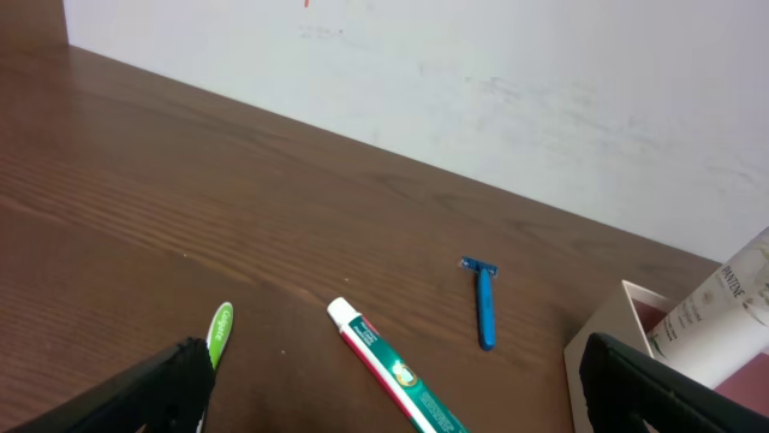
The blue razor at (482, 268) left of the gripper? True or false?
False

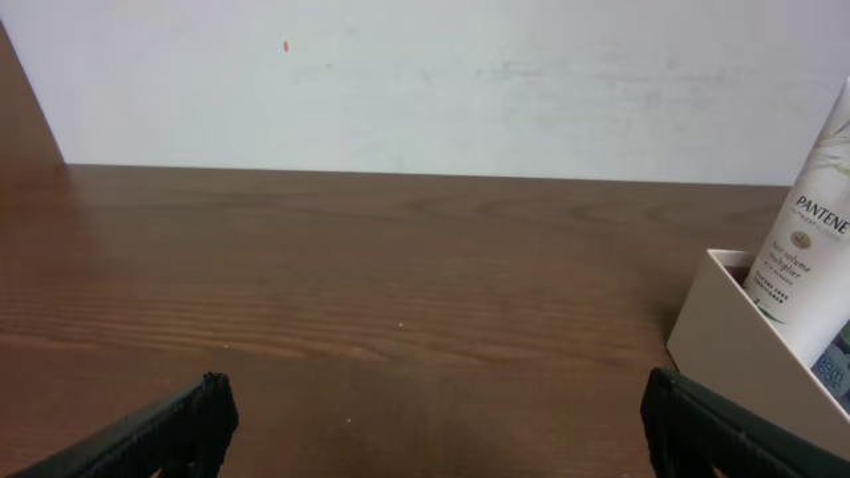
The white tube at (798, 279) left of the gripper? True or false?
False

